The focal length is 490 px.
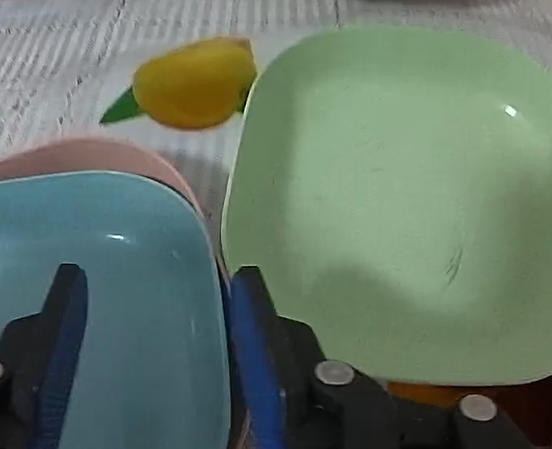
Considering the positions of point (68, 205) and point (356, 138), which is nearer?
point (68, 205)

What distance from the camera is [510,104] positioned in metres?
0.210

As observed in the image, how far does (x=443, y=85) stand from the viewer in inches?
8.58

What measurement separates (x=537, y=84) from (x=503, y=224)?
0.205ft

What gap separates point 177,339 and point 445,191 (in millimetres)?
119

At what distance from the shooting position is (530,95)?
196mm

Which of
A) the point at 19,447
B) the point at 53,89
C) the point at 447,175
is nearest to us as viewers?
the point at 19,447

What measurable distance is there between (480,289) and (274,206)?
0.087m

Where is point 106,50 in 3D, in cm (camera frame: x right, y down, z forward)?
(-8.8, -9.2, 23.7)

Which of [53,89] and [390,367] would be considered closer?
[390,367]

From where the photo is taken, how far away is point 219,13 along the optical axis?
0.248 m

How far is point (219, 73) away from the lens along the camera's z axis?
0.214 meters

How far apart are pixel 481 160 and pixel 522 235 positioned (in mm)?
38

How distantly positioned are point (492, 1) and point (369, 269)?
0.191m

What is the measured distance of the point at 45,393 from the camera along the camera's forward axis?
7.3cm

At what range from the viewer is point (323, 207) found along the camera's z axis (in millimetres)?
191

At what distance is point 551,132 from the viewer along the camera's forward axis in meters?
0.194

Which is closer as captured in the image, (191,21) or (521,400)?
(521,400)

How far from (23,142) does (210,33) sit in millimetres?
111

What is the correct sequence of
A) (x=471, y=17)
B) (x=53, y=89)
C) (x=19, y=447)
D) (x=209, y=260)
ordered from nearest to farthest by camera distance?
(x=19, y=447) → (x=209, y=260) → (x=53, y=89) → (x=471, y=17)

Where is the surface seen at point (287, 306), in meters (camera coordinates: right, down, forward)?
(0.005, 0.029, 0.173)

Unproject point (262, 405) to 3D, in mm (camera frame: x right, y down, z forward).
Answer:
(-1, 33, 85)

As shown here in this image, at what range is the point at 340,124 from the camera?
0.209 m
